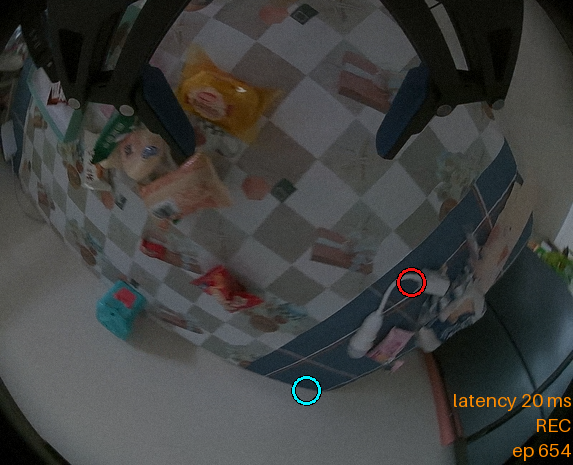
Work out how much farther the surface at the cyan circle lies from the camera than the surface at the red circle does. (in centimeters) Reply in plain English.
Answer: The difference in camera distance, the surface at the cyan circle minus the surface at the red circle, is 18.9 centimetres.
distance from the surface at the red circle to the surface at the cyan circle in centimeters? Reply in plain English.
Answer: As the crow flies, the surface at the red circle to the surface at the cyan circle is 45.6 centimetres.
